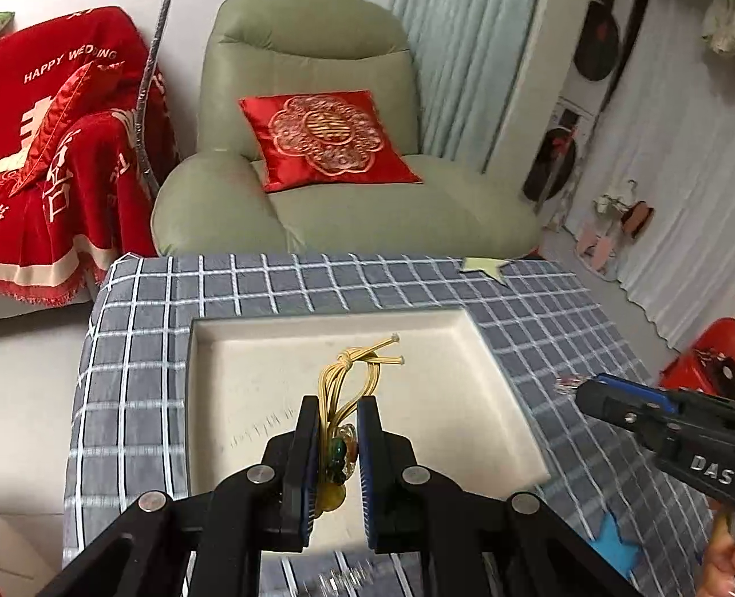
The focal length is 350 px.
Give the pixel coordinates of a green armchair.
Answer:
[327, 222]

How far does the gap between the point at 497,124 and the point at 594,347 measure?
97.2 centimetres

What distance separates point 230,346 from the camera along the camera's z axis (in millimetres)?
316

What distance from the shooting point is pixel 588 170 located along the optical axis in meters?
2.017

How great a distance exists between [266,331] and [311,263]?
0.141 metres

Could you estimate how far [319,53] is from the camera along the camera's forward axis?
976 millimetres

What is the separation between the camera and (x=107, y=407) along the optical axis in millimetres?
230

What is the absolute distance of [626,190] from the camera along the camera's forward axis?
1.762 m

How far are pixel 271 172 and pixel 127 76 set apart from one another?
0.753 meters

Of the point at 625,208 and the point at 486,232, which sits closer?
the point at 486,232

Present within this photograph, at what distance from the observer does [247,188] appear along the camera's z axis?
718 mm

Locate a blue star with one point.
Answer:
(617,546)

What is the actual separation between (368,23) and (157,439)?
53.21 inches

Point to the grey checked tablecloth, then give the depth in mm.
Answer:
(566,325), 480 mm

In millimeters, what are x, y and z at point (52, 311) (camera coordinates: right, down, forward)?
(-1064, 29, 844)

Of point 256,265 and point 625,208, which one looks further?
point 625,208

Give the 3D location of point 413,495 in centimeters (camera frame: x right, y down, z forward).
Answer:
(1.1, 4.4, 6.9)

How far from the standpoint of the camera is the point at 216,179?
68.1 cm

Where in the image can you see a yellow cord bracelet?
(357, 377)

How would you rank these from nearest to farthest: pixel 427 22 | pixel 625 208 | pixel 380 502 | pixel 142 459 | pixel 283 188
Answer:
pixel 380 502
pixel 142 459
pixel 283 188
pixel 427 22
pixel 625 208

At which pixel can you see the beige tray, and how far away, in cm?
(245,371), 30.0 cm

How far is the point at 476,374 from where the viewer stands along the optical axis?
36.4cm
